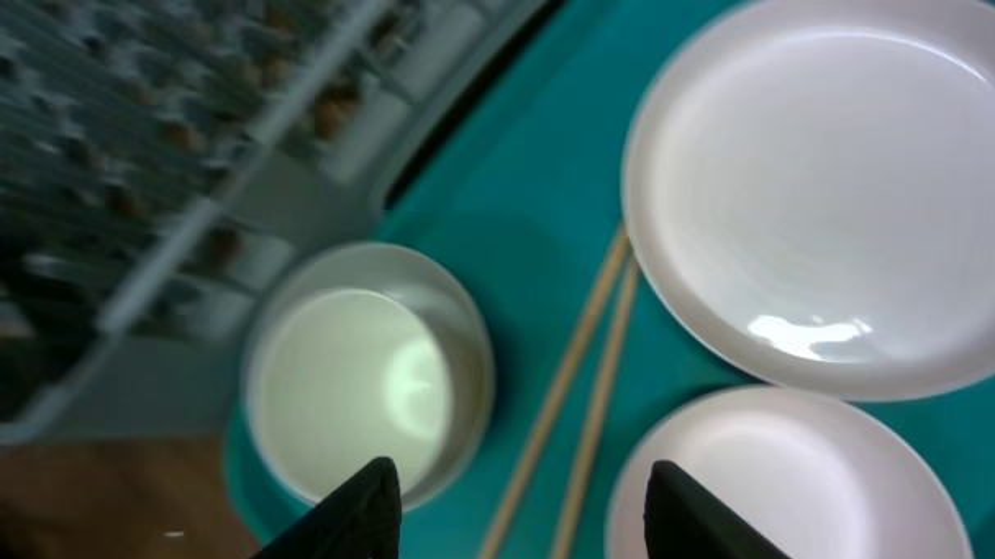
Input: Fingertips to the plate seen at (836, 172): how far?
Output: roughly 225mm
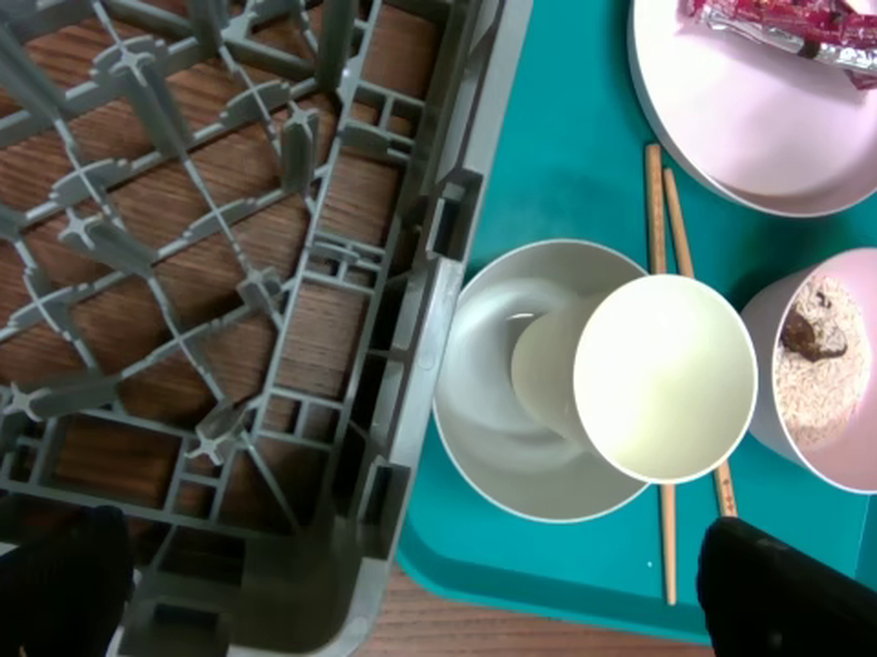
Input: Fingertips to the wooden chopstick seen at (728, 500): how far?
Output: roughly 282mm
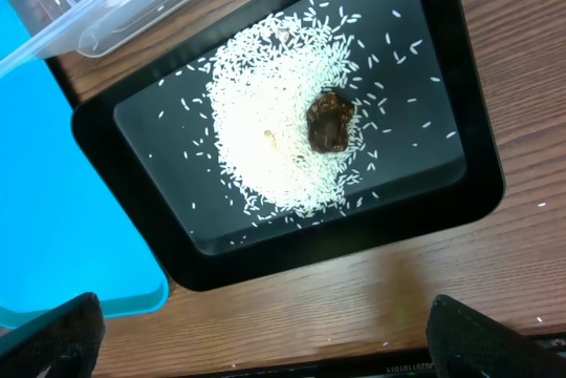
Input: Fingertips to the black tray seen at (437, 184): how far?
Output: roughly 219mm
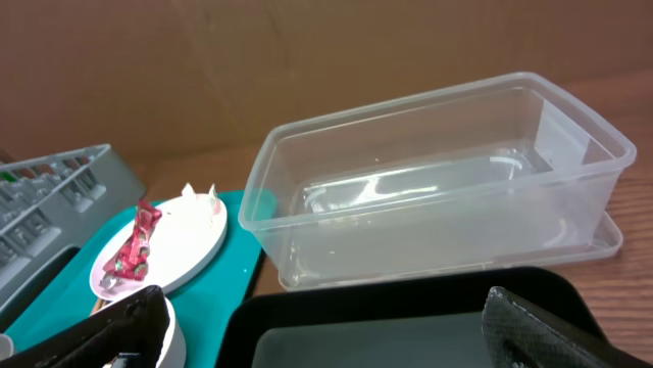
Input: Fingertips to the plate seen at (185, 246): how far?
Output: roughly 396mm
